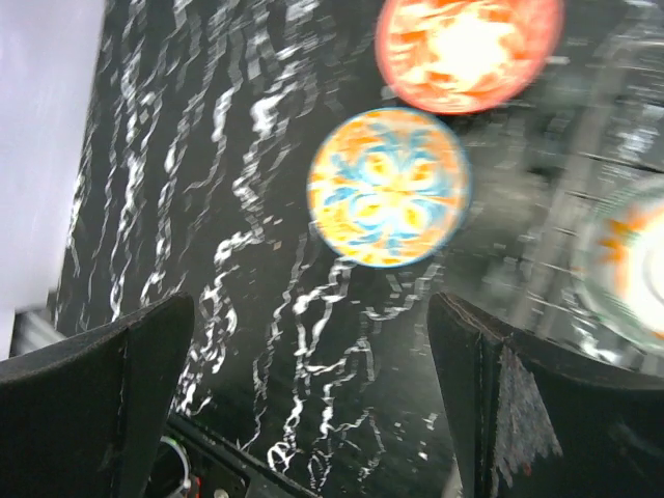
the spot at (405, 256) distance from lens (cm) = 31.2
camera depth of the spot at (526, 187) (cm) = 32.0
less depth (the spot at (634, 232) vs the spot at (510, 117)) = spot at (634, 232)
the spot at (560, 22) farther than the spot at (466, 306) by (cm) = 18.0
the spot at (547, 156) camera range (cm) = 31.3
